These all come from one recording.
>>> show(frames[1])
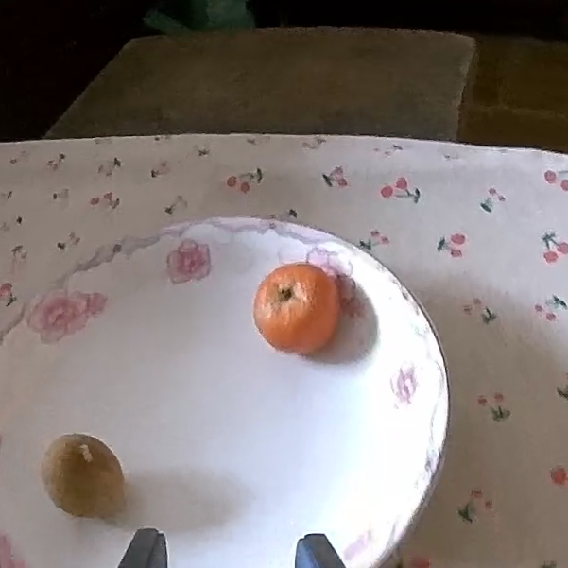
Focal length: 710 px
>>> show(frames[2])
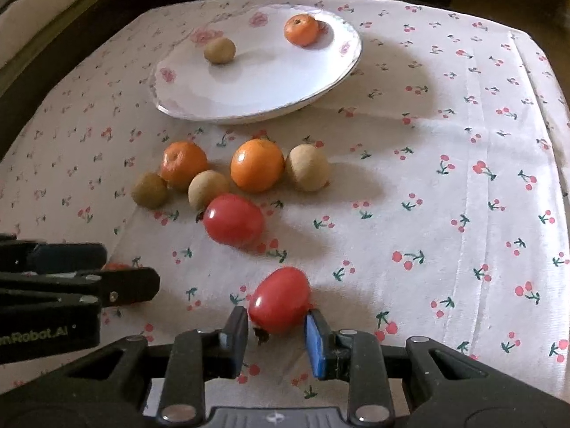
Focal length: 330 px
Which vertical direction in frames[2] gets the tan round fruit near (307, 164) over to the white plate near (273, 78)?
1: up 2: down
1
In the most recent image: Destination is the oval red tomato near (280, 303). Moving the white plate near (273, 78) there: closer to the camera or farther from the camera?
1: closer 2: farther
1
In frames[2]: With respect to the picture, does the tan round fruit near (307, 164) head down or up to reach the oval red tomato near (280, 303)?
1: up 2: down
2
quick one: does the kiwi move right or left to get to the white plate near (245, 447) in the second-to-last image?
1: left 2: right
2
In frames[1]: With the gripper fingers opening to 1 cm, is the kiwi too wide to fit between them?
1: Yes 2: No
1
